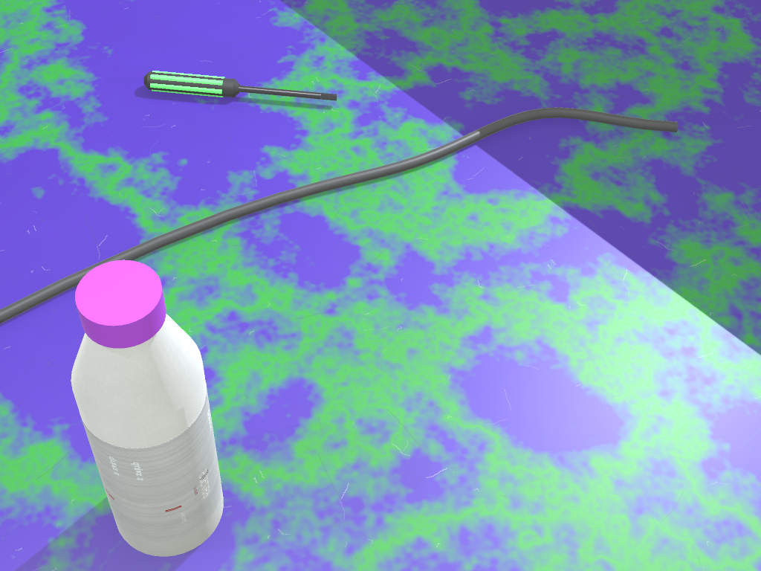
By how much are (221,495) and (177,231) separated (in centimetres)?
17.3

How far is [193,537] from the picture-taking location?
0.466 metres

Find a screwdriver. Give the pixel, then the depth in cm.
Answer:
(215, 86), 66.5 cm

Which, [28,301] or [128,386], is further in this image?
[28,301]

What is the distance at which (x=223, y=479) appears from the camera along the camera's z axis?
1.627 ft

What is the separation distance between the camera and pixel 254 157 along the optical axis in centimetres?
63.9

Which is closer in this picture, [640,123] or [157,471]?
[157,471]

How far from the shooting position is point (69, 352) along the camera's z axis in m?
0.540

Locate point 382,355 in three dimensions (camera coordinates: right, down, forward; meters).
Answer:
(0.001, 0.037, 0.547)

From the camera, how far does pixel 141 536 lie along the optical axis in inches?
17.98

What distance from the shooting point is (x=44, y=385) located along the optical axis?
526mm

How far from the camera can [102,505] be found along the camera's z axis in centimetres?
48.5

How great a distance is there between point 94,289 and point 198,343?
184 millimetres

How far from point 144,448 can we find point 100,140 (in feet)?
0.982

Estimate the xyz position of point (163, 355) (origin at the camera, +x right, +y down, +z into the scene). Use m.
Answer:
(-0.079, 0.025, 0.380)

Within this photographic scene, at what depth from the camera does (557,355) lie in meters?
0.552

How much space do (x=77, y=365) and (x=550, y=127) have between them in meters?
0.380
